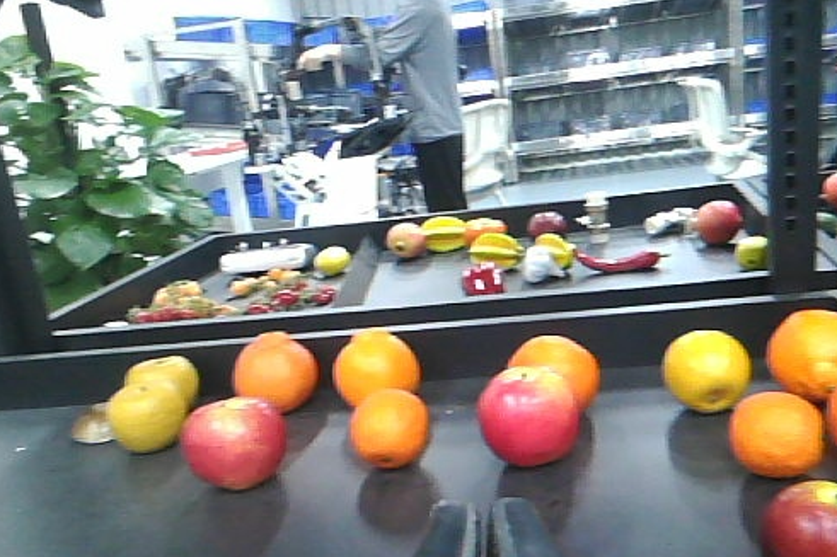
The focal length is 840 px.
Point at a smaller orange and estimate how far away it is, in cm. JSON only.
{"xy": [391, 421], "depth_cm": 79.6}
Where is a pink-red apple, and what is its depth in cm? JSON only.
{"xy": [236, 435], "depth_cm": 78.7}
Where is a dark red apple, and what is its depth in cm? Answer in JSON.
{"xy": [827, 534], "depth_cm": 50.9}
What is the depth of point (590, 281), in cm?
139.9
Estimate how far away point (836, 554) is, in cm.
50.6
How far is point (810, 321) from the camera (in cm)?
83.4
